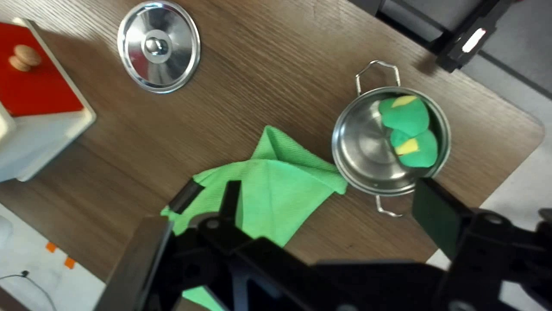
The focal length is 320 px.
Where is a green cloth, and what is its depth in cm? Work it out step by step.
Location: (288, 178)
Opposite edges: (225, 165), (289, 239)
Span in pixels = √((289 − 225)² + (239 − 165)²) = 98 px
Real span ≈ 10.9 cm
Distance = focal length × real span ÷ span in pixels = 320 × 10.9 ÷ 98 = 35.6 cm
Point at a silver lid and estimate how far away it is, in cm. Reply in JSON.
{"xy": [158, 37], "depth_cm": 35.4}
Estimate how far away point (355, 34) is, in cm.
30.5
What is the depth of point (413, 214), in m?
0.17
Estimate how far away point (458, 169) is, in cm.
30.8
